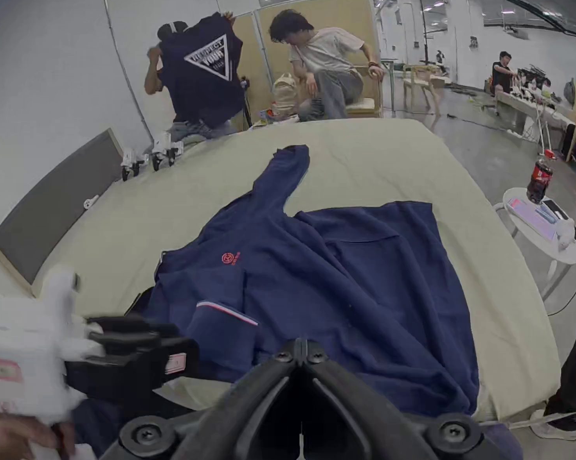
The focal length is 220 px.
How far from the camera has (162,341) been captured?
15.5 cm

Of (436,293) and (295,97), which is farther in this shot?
(295,97)

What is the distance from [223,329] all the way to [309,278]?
15.5 centimetres

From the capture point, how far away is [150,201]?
0.78 m

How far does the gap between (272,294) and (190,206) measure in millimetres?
446

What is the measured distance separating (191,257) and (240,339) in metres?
0.23

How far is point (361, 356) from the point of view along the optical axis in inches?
9.28

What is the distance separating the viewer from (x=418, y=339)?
0.753ft

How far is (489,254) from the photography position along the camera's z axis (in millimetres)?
295

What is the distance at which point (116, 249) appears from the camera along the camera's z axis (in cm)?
58.3

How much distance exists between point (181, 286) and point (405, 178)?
1.833ft

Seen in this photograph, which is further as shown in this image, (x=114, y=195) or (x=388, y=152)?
(x=114, y=195)

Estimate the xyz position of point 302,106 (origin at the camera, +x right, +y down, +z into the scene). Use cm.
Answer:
(8.4, -80.7, 131.7)

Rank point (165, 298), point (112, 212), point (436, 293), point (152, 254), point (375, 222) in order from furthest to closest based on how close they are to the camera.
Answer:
point (112, 212)
point (152, 254)
point (375, 222)
point (165, 298)
point (436, 293)

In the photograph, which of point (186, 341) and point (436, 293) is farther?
point (436, 293)

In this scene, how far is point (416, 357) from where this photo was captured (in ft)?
0.68

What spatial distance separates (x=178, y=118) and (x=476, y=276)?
1.83 metres

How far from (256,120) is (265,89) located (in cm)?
31.9

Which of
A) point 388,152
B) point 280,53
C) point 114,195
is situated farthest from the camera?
point 280,53

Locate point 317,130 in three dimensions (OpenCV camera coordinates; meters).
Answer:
(0.127, -0.440, 0.921)

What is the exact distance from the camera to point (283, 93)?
1707 mm

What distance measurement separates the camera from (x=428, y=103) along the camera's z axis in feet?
8.81

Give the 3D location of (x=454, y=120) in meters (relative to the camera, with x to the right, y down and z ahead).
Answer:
(2.217, -1.556, 2.249)
